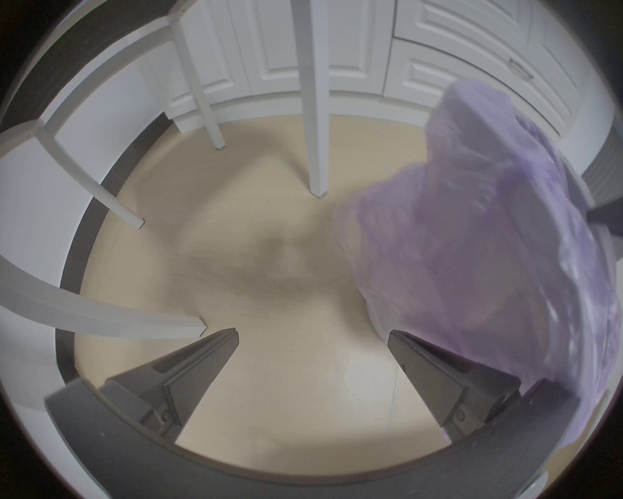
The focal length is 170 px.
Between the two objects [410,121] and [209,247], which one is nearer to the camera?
[209,247]

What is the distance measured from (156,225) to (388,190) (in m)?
0.560

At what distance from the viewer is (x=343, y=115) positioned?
45.4 centimetres

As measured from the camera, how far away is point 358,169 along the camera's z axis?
1.137 feet

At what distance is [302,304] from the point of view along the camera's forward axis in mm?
246

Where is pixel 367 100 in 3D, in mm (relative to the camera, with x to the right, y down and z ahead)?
(172, -457, 389)

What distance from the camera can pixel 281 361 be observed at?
216mm

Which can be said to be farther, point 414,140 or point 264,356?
point 414,140

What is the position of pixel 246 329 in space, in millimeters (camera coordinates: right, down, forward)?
(-100, 122, 236)

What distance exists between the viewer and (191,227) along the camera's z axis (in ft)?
1.044

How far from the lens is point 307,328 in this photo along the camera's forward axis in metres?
0.233

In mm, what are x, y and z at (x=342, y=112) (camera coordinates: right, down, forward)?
(103, -447, 446)

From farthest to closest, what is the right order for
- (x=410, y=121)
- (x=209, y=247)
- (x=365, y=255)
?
(x=410, y=121) → (x=209, y=247) → (x=365, y=255)

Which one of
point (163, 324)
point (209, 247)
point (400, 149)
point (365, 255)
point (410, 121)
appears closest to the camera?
point (163, 324)

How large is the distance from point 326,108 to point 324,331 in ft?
0.981

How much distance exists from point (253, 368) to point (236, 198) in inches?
12.75

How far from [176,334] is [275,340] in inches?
5.73

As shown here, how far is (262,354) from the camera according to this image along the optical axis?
0.221 metres

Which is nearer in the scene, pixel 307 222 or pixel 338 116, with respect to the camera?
pixel 307 222

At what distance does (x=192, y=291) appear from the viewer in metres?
0.264

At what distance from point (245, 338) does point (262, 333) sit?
0.029 metres

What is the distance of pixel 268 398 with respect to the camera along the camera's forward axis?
0.637 ft

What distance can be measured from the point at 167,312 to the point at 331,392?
32.3 cm
